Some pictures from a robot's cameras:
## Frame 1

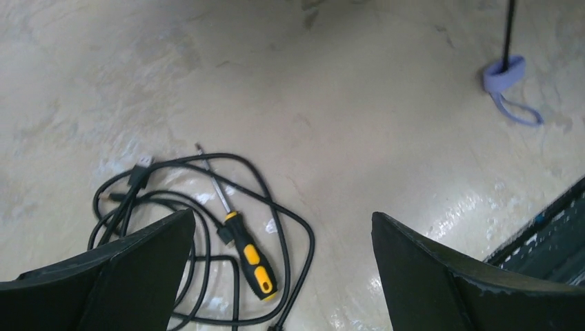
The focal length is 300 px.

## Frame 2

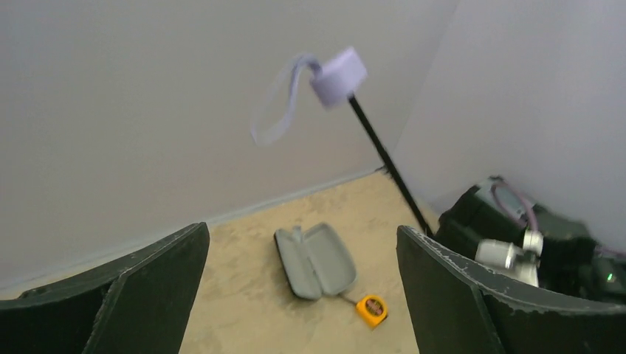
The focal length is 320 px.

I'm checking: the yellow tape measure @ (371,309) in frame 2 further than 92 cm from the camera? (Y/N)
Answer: N
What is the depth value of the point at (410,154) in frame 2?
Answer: 109.2 cm
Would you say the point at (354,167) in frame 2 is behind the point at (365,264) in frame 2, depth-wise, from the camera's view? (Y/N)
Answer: Y
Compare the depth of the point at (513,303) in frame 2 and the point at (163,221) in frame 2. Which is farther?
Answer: the point at (163,221) in frame 2
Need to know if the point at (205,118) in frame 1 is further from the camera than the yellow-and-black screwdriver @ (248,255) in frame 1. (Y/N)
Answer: Y
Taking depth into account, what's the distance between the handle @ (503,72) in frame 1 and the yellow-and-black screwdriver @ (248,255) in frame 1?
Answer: 37.1 cm
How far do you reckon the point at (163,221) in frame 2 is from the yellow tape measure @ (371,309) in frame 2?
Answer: 47.8 cm
